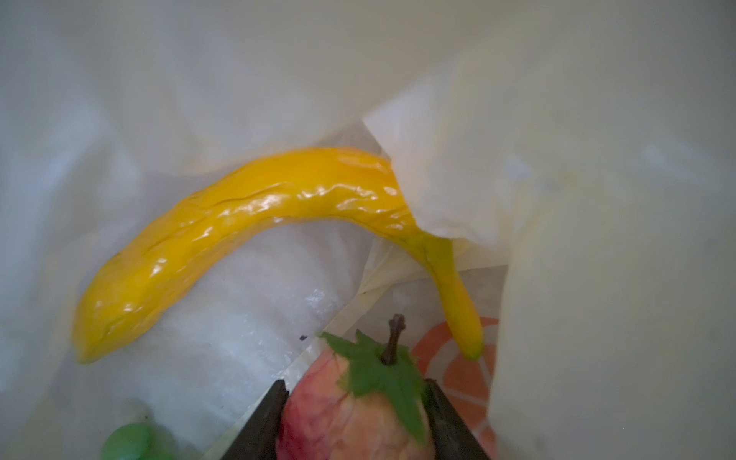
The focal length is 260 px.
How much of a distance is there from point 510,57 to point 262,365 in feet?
0.590

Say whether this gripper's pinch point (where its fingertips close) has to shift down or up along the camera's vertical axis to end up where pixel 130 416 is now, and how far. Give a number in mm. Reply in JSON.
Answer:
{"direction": "down", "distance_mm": 38}

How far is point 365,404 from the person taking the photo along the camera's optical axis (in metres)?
0.071

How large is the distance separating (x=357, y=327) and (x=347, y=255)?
0.032 metres

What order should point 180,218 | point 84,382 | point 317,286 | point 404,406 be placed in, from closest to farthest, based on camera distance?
point 404,406 → point 180,218 → point 317,286 → point 84,382

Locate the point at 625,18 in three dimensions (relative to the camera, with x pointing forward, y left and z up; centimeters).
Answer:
(10.9, -11.4, 8.9)

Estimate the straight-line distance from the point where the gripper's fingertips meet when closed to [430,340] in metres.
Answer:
0.040

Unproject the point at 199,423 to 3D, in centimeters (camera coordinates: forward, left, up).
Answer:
(13.5, 8.2, -8.7)

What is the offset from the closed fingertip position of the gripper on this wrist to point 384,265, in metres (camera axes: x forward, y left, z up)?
(0.027, -0.012, 0.041)

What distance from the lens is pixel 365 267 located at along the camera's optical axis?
12.4 cm

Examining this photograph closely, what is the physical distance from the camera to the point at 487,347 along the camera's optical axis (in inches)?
4.44

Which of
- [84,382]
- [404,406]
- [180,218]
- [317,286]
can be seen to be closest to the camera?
[404,406]

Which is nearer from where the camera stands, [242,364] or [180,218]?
[180,218]

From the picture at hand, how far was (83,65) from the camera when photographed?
160 mm

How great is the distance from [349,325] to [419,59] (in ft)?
0.407

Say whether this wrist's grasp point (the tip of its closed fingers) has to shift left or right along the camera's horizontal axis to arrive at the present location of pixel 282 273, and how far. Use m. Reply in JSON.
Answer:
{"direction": "left", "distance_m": 0.038}

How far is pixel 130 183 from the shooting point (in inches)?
5.90

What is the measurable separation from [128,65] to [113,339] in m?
0.148

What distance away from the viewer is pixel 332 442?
6.6 centimetres

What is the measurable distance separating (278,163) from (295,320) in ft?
0.231

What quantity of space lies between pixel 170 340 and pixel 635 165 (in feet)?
0.765

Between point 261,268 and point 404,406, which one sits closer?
point 404,406

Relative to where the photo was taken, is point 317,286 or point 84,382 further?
point 84,382

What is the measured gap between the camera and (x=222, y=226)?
0.345ft

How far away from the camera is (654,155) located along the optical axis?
105mm

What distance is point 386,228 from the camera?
0.347 ft

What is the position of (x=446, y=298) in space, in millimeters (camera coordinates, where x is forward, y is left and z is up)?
(112, -39, -22)
